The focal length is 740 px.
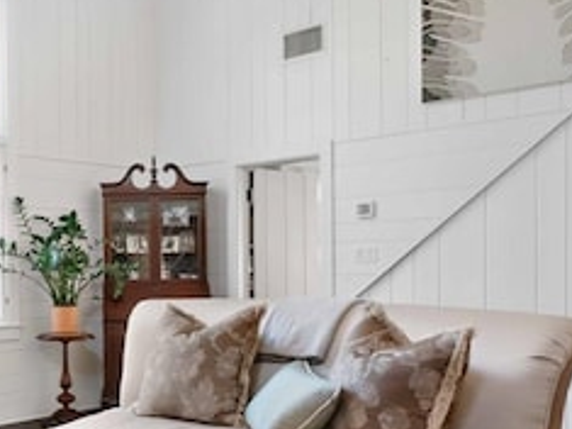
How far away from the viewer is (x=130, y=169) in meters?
5.91

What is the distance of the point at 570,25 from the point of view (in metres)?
4.31

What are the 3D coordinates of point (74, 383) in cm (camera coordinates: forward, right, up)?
(556, -168, -134)

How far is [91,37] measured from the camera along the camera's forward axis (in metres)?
5.85

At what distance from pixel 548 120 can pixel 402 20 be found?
3.77 feet

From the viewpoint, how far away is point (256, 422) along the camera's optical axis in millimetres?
2745

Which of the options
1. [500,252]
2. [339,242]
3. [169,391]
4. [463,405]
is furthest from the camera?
[339,242]

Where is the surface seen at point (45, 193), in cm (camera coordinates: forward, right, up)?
(546, -186, 16)

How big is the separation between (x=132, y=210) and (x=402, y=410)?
360cm

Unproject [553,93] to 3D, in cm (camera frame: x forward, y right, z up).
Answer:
(435, 136, 62)

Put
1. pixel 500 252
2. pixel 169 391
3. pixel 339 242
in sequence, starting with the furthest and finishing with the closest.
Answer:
pixel 339 242 > pixel 500 252 > pixel 169 391

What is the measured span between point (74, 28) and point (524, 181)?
3501 millimetres

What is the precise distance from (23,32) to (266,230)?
7.85ft

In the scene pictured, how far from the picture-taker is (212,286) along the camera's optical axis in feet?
19.2

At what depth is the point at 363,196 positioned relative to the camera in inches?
198

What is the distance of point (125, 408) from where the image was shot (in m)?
3.36

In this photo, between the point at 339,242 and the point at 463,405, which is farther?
the point at 339,242

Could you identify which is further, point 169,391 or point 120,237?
point 120,237

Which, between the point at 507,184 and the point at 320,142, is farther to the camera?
the point at 320,142

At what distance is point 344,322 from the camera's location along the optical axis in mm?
3143

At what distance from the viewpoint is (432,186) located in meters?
4.72

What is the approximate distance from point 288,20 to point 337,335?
10.0ft

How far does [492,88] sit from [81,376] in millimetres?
3555
